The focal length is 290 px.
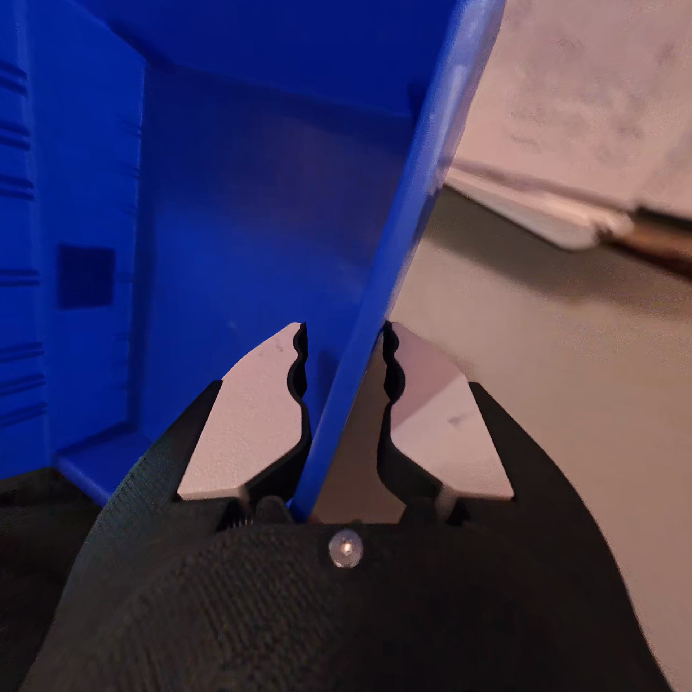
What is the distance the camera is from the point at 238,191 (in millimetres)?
169

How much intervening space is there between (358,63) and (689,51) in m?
0.183

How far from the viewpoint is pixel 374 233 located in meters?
0.152

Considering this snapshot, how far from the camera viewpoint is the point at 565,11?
6.76 inches

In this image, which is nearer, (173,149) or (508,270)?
(173,149)

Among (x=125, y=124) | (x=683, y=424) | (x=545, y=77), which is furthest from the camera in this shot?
(x=683, y=424)

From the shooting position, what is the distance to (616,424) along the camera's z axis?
275mm

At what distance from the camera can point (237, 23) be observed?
0.409ft

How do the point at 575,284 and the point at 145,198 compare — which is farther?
the point at 575,284

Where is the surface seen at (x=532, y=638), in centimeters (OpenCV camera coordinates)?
(2.6, 4.1, 4.1)

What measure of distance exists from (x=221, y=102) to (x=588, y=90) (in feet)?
0.745

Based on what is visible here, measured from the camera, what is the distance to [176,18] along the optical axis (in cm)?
13.4

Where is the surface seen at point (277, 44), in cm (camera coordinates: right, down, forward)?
(-3.0, -13.3, 12.8)

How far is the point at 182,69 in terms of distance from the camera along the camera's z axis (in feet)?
0.537

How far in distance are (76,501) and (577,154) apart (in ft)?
2.378

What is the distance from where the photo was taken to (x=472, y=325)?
33.6 cm

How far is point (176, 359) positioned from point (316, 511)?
0.271m

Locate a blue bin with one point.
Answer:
(243,187)
